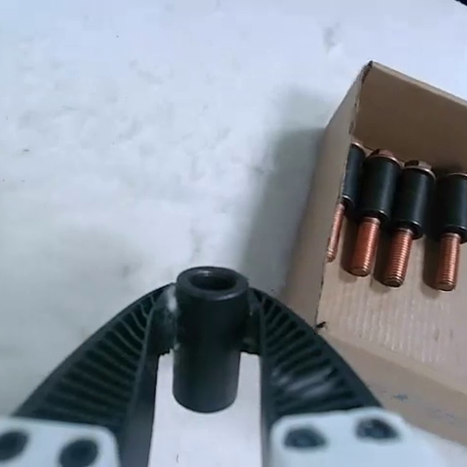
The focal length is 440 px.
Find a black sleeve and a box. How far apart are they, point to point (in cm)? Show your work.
Black sleeve: at (212, 341), depth ~ 12.2 cm
Box: at (415, 375), depth ~ 16.0 cm
Gap in the image plane ~ 7.6 cm
Depth gap = 16.0 - 12.2 = 3.8 cm
Straight-line distance = sqrt(gap in the image plane**2 + depth gap**2) = sqrt(7.6**2 + 3.8**2) = 8.5 cm
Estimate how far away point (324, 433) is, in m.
0.08
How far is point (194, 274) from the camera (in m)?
0.13
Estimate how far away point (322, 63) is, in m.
0.29
